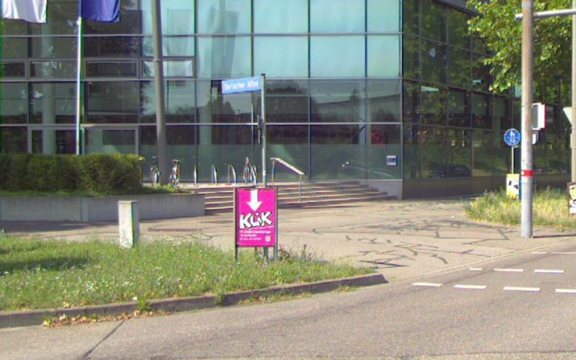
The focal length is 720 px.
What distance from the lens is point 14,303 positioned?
8.38 metres

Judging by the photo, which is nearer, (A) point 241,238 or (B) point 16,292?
(B) point 16,292

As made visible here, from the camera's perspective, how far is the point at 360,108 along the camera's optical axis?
32498 mm

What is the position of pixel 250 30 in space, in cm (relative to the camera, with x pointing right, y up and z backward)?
(-168, 651, -3282)

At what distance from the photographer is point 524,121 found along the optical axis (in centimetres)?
1734

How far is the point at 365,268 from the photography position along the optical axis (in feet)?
36.3

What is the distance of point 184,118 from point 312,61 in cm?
636

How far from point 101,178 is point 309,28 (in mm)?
14734

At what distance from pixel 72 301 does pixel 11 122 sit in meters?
27.8

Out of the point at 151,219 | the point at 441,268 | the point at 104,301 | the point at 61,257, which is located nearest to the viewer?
the point at 104,301

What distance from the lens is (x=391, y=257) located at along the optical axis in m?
13.0

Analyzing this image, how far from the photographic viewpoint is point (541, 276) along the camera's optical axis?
1086cm

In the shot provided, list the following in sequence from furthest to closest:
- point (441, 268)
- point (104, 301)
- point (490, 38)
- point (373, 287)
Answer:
point (490, 38) → point (441, 268) → point (373, 287) → point (104, 301)

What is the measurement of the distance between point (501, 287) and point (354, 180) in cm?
2202

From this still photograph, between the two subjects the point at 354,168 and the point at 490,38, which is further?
the point at 354,168

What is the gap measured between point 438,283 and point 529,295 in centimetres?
152

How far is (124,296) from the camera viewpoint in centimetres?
898

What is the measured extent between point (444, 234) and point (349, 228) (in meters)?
2.35

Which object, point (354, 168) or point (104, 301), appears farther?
point (354, 168)

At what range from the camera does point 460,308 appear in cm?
855

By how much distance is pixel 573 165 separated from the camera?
68.1 ft

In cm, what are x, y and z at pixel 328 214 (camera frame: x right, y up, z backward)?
(125, -98, -2174)

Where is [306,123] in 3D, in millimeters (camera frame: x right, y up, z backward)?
(897, 2475, -32745)
